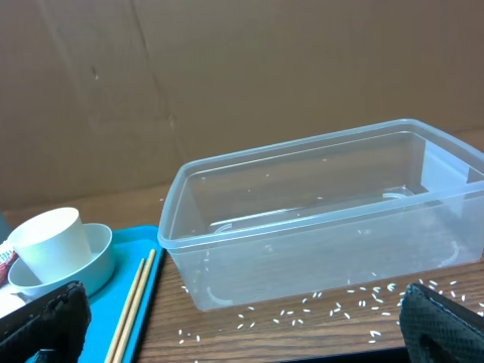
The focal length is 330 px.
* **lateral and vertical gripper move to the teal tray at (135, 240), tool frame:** left: 16.0 centimeters; down: 20.9 centimeters
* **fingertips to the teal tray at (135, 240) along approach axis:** 32.7 centimeters
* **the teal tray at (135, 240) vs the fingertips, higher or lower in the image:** higher
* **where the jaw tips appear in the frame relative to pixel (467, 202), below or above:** below
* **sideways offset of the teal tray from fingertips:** left: 16.0 centimeters
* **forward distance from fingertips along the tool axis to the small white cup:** 22.0 centimeters
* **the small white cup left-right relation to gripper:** left
